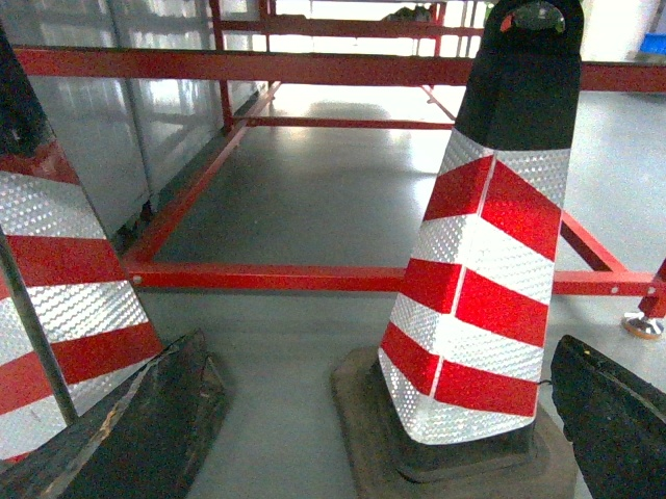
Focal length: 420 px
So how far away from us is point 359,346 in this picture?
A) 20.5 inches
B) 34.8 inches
B
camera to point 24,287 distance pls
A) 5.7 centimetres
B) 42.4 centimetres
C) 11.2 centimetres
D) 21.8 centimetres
B
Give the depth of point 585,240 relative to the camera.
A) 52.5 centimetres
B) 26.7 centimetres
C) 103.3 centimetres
C
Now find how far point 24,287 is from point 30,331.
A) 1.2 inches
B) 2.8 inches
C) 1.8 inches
C
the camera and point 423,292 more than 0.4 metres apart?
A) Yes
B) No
A
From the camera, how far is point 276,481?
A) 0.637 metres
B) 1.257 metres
A
